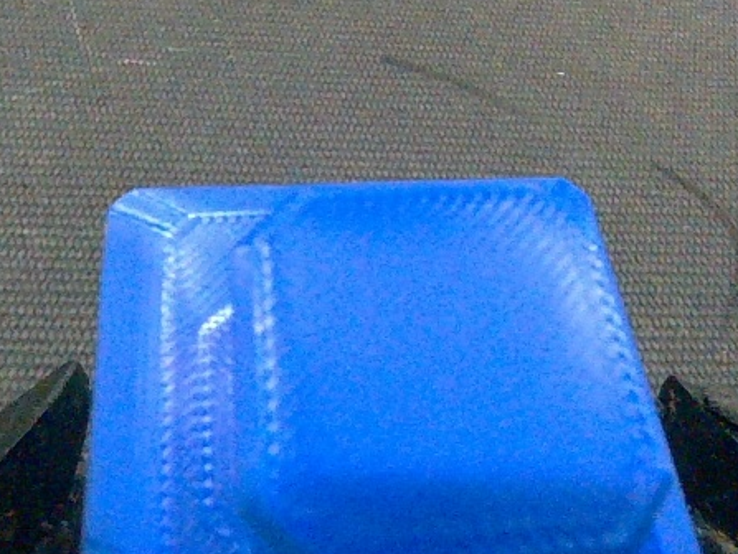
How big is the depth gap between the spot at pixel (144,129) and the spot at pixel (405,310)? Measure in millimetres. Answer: 83mm
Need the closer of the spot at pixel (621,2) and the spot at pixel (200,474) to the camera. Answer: the spot at pixel (200,474)
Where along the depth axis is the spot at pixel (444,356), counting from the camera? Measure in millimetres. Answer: 63mm
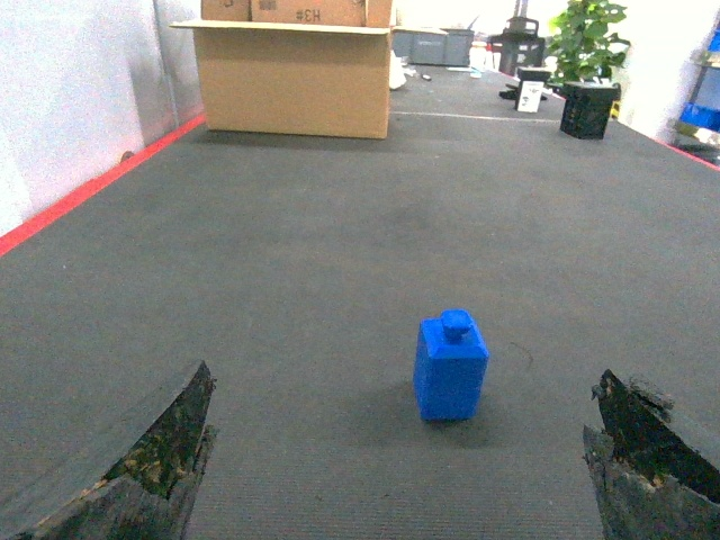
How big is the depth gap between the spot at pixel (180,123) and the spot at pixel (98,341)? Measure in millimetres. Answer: 770mm
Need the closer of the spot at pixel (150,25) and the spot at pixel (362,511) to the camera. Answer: the spot at pixel (362,511)
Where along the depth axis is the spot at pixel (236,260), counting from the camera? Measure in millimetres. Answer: 587mm
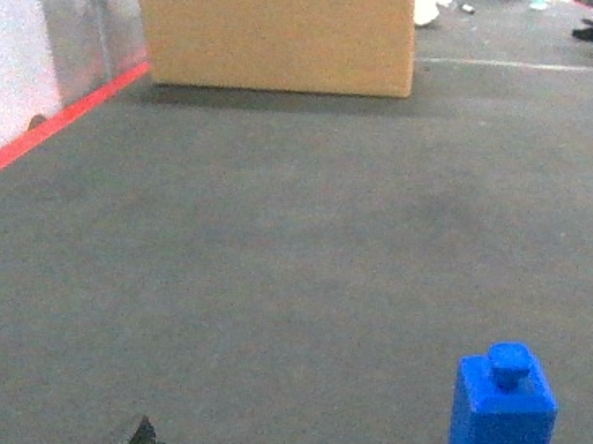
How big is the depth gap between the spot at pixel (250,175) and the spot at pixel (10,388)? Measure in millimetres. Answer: 368mm
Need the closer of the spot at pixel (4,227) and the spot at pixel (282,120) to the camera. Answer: the spot at pixel (4,227)
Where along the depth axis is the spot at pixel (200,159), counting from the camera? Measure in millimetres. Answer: 886mm
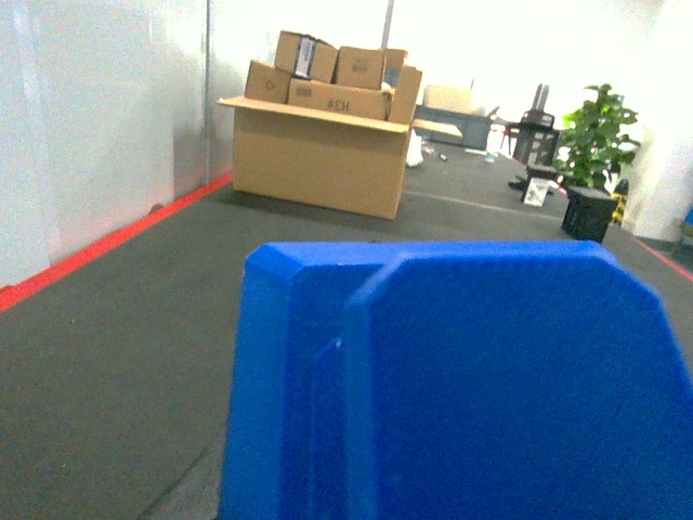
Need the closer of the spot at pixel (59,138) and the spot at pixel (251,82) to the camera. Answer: the spot at pixel (59,138)
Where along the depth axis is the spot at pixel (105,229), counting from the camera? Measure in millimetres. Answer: 843mm
